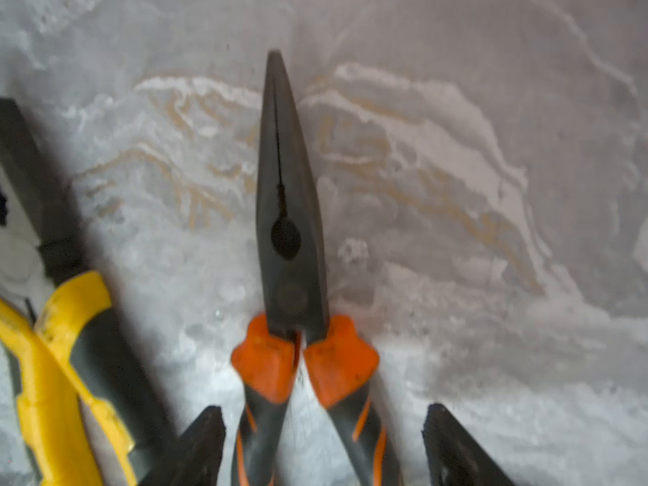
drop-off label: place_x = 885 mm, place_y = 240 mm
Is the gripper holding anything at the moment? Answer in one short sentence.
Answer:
No, its fingers are open with nothing gripped between them.
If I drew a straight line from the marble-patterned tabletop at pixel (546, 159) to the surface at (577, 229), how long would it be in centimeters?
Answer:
Roughly 2.0 centimetres.
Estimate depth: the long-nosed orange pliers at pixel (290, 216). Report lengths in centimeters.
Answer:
Roughly 7.8 centimetres.
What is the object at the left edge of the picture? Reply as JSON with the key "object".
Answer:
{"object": "pliers"}
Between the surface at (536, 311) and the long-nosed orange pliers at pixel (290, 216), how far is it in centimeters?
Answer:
Roughly 7.6 centimetres.
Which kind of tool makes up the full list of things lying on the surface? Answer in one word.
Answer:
Pliers
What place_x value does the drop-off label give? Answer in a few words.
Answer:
885 mm
